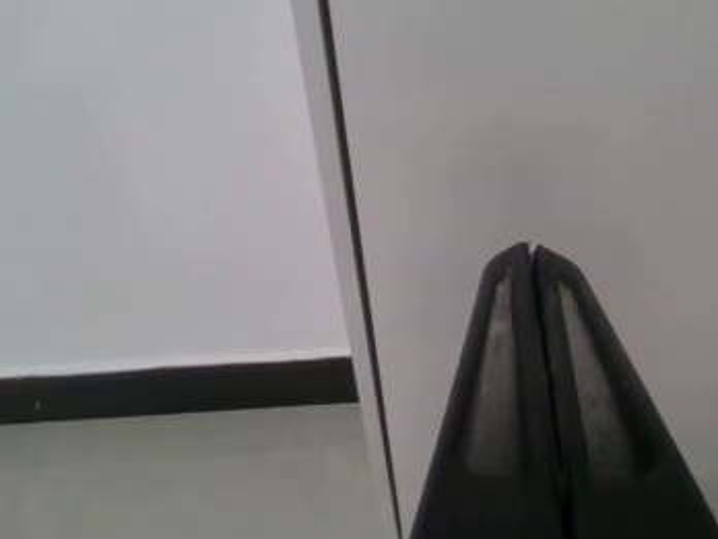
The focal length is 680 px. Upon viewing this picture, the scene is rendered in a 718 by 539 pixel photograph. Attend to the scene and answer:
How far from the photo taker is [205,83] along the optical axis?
544mm

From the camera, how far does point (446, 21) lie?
0.226m

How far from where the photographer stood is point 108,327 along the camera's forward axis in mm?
714

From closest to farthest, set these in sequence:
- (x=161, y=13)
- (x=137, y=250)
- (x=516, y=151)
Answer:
1. (x=516, y=151)
2. (x=161, y=13)
3. (x=137, y=250)

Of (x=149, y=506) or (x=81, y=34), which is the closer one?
(x=81, y=34)

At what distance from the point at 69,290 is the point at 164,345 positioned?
10.1 cm

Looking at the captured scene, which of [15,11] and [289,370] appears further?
[289,370]

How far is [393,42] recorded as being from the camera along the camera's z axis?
23.0 cm

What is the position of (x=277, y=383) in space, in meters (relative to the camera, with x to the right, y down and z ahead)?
(-0.084, 0.122, 0.745)

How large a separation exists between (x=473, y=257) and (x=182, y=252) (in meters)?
0.417

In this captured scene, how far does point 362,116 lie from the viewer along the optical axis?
0.247 m

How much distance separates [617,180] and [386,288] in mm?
108

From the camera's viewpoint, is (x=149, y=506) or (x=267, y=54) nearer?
(x=267, y=54)

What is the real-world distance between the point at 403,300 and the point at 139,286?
0.436 m

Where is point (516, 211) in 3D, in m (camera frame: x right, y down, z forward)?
(0.065, -0.024, 0.273)

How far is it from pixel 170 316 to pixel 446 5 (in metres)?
0.538

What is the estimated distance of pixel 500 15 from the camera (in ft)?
0.734

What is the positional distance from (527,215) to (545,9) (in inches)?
3.29

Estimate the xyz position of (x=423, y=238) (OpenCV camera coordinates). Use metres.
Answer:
(0.028, -0.013, 0.282)

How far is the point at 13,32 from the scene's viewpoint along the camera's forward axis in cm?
53.2

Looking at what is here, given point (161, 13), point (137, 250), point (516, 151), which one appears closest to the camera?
point (516, 151)

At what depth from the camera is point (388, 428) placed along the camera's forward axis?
360 mm

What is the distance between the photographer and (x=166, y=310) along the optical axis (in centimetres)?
69.6
